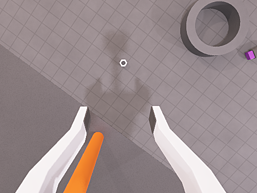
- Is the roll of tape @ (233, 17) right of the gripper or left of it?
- right
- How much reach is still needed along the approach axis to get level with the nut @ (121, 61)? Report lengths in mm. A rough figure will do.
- 132 mm
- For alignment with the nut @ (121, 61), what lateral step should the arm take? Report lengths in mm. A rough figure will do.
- 4 mm to the right
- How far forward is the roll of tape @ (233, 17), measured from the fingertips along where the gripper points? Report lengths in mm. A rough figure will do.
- 157 mm
